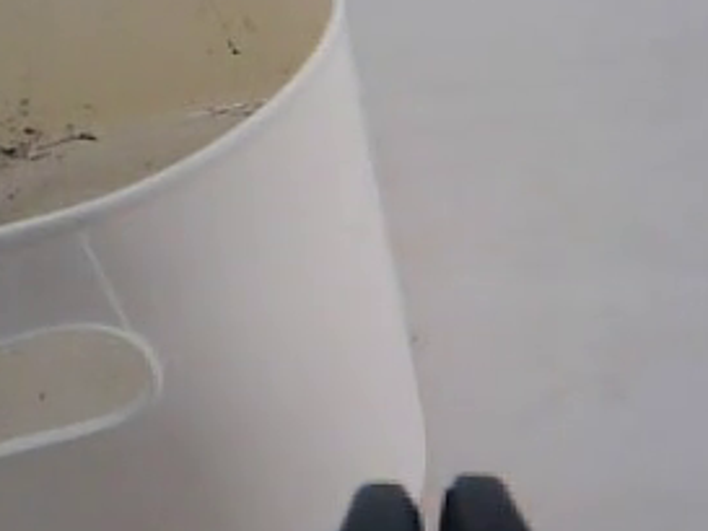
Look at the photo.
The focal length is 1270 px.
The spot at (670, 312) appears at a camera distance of 36 centimeters.
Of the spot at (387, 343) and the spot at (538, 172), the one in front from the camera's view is the spot at (387, 343).
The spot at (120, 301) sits 21 centimeters from the camera.
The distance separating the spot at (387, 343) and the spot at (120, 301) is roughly 9 centimeters.
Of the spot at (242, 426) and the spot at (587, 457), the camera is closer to the spot at (242, 426).
